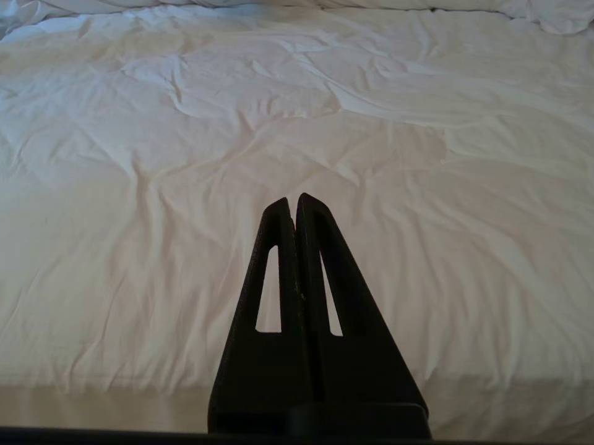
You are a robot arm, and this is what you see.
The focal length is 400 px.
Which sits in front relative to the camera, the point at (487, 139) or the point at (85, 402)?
The point at (85, 402) is nearer the lens.
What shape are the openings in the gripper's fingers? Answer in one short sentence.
They are long, narrow slots that taper towards the tips.
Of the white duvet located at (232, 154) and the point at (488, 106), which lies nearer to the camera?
It looks like the white duvet located at (232, 154) is nearer.
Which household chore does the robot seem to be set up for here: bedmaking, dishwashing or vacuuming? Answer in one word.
Bedmaking
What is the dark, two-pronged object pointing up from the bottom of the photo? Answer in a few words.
A robot gripper
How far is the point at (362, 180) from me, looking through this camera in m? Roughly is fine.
I'd say 0.55 m.
